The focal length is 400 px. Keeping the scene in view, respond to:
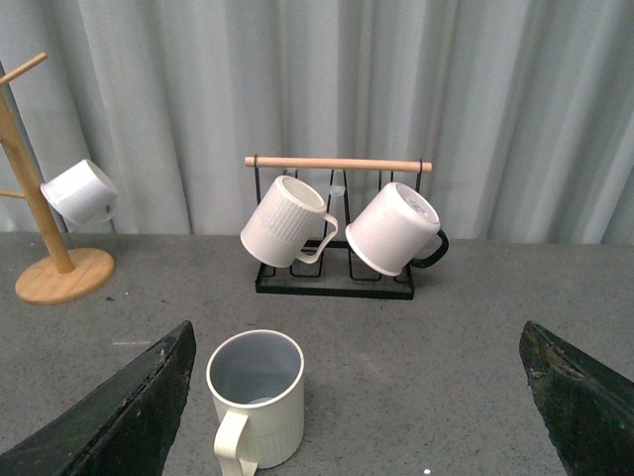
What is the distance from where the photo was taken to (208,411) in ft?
1.329

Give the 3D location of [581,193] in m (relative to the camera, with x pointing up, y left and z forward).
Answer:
(0.084, -0.450, 0.669)

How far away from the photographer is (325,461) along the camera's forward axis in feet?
1.177

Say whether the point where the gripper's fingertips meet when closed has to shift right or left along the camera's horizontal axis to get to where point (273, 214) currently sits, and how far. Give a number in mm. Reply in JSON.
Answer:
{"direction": "left", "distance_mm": 62}

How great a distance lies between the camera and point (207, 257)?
648mm

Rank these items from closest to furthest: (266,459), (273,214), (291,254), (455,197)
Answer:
(266,459) < (273,214) < (291,254) < (455,197)

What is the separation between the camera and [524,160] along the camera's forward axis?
65.7 cm

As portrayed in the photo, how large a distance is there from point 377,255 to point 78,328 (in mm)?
395

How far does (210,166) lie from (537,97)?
529 mm

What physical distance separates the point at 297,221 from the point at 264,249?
0.060 metres

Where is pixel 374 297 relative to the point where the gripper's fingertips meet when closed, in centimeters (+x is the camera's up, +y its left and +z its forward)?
(-5.5, -7.3, 45.8)

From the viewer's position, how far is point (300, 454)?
365mm

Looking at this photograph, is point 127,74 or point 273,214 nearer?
point 273,214

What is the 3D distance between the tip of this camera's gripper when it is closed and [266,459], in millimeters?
301

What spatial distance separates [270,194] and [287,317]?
163 mm

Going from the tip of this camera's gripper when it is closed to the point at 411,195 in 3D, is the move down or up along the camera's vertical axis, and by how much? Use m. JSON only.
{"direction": "up", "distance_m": 0.083}

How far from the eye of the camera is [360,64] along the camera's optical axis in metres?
0.586

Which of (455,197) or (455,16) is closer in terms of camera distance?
(455,16)

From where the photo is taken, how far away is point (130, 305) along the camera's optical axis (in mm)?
544

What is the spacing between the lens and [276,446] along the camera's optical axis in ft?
1.113

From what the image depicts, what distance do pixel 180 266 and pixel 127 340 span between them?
0.164 metres

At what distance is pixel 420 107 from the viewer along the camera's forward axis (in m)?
0.596

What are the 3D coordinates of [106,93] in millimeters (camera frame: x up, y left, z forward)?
(217, 307, 570)

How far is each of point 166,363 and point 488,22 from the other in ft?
2.064

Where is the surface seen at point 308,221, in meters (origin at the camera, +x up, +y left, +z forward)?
(0.026, 0.011, 0.493)

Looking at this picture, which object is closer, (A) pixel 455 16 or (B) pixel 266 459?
(B) pixel 266 459

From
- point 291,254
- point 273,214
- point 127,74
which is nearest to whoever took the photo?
point 273,214
